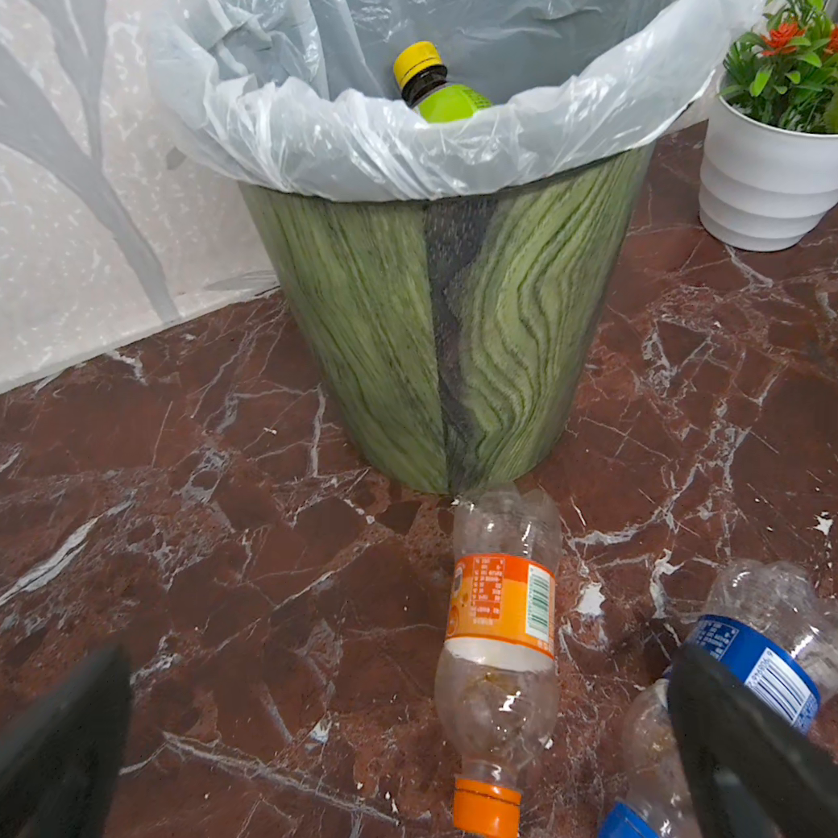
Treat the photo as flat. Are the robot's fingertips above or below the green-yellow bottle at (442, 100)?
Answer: below
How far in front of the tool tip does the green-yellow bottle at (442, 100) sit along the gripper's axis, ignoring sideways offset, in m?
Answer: around 0.289m
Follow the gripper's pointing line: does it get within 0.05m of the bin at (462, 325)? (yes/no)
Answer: yes
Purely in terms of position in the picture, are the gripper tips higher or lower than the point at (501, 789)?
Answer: higher
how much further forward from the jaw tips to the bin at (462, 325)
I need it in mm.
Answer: around 162mm
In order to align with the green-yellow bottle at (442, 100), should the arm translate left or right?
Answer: right
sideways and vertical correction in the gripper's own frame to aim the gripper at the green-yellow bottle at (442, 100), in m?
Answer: right: 0.031m, up: 0.077m
